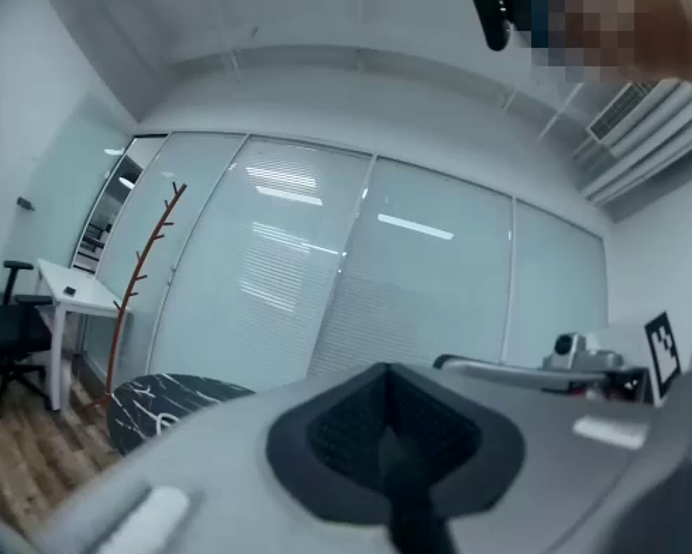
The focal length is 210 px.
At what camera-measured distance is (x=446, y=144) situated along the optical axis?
53.23 inches

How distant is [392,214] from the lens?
1.296 metres

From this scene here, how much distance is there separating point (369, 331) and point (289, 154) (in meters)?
1.400

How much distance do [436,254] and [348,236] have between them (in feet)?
1.813

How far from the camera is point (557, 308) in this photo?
1057 millimetres

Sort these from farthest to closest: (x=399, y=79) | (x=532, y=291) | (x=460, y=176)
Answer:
(x=399, y=79), (x=460, y=176), (x=532, y=291)

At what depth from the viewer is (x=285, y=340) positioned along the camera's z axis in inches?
47.26

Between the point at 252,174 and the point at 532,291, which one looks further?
the point at 252,174

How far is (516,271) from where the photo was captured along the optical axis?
1.138 meters

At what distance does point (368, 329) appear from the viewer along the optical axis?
3.855ft

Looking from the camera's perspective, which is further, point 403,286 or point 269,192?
point 269,192

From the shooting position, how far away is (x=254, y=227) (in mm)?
1359

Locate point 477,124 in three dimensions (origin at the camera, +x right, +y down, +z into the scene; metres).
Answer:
(1.121, -1.341, 1.380)

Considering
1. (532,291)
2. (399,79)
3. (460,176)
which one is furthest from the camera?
(399,79)

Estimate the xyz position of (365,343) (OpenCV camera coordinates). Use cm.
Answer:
(10.5, 37.1, 116.2)

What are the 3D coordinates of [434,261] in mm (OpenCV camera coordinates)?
(536, -91, 1211)

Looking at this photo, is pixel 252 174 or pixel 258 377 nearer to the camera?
pixel 258 377

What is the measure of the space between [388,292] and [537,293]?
103.7cm

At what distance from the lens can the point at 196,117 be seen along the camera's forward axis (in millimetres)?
1659

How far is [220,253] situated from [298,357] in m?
0.844

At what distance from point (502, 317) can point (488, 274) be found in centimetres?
29.1

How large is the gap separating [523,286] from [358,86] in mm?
2189

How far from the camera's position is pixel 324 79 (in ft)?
5.268
